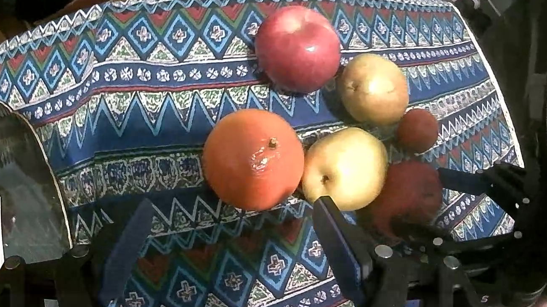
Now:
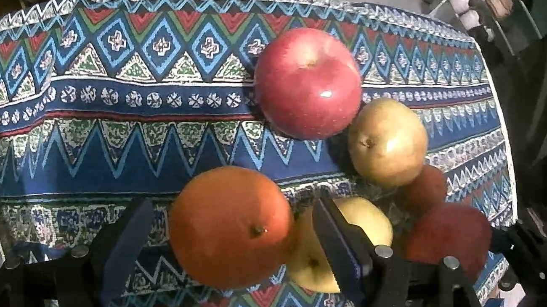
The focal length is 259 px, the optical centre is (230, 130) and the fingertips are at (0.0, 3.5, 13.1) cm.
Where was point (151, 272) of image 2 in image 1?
[190, 211]
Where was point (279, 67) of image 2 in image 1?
[272, 35]
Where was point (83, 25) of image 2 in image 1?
[114, 24]
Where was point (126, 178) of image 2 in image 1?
[163, 134]
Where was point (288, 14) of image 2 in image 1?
[275, 0]
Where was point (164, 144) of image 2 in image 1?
[191, 107]
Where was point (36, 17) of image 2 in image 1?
[66, 25]
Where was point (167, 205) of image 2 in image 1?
[199, 153]
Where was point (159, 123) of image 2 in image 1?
[185, 92]
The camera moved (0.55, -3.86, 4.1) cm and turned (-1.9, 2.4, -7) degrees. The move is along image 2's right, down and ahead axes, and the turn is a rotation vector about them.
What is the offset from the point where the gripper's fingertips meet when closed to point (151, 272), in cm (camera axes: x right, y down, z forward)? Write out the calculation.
Same point in image 1: (190, 211)
Lens distortion: too large to triangulate
Depth by eye ≈ 13.2 cm
Right of the camera ≈ -4.7 cm
Down from the camera ≈ 8.5 cm
Offset = (right, down, depth) - fingertips = (-4.7, 8.5, 13.2) - (0.0, 3.5, 13.1) = (-4.7, 5.0, 0.1) cm
If I closed now, would that point be between the fingertips? no
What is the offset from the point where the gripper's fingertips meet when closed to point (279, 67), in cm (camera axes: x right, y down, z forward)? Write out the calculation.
Same point in image 1: (272, 35)
Lens distortion: too large to triangulate
Depth by eye ≈ 14.4 cm
Right of the camera = (x - centre x) * depth / focal length = (279 - 230) * 14.4 / 259 = 2.7 cm
Down from the camera = (y - centre y) * depth / focal length = (67 - 130) * 14.4 / 259 = -3.5 cm
Offset = (right, down, depth) - fingertips = (2.7, -3.5, 14.4) - (0.0, 3.5, 13.1) = (2.7, -7.0, 1.3) cm
If I closed now, would that point be between the fingertips? no
